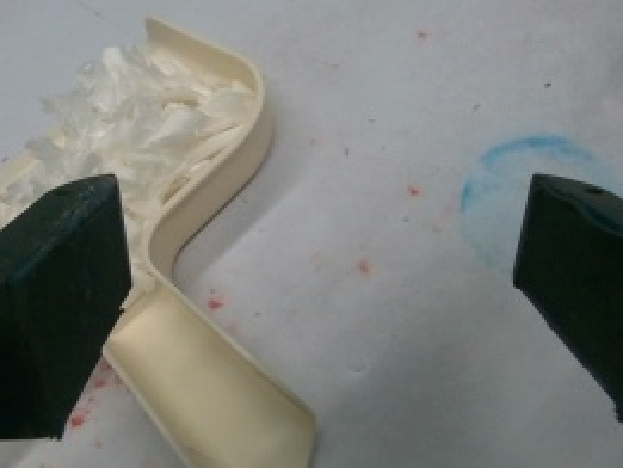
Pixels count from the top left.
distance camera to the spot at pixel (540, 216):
9.5 centimetres.
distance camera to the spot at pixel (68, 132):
17.3 centimetres.
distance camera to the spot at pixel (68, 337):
7.5 centimetres.
